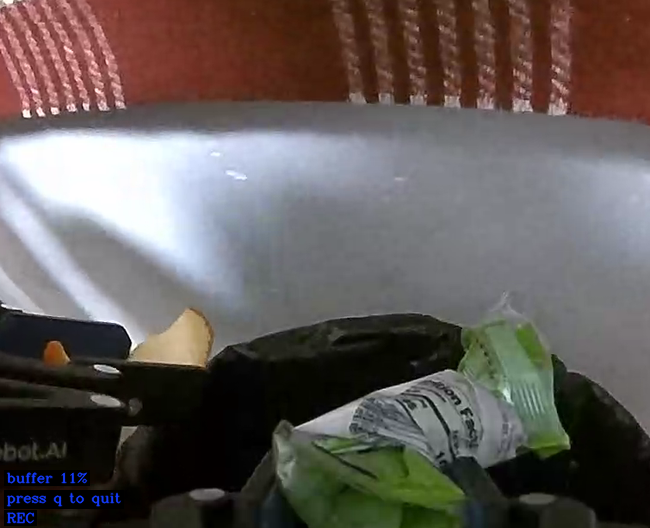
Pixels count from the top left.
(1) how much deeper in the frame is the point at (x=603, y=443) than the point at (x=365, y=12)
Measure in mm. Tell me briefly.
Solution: By about 82 millimetres.
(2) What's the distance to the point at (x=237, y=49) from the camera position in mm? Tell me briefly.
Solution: Estimated at 243 millimetres.
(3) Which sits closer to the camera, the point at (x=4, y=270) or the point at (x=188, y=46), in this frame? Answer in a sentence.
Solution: It's the point at (x=188, y=46).
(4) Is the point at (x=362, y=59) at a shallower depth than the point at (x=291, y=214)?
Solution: yes
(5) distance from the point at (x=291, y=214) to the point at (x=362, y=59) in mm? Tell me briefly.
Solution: Roughly 197 millimetres in a straight line.
